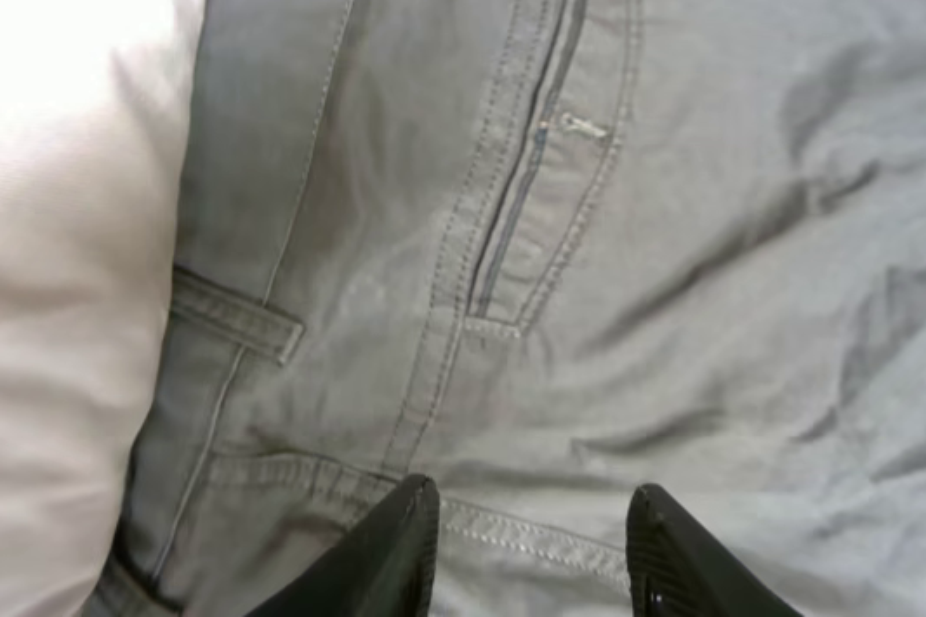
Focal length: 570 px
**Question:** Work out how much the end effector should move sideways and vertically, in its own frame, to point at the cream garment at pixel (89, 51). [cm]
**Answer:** left by 9.2 / up by 6.9

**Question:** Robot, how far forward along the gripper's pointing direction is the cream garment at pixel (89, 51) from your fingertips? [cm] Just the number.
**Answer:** 5.7

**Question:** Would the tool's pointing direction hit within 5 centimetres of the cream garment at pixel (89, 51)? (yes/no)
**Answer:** No.

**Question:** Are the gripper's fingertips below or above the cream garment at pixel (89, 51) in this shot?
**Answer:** Below.

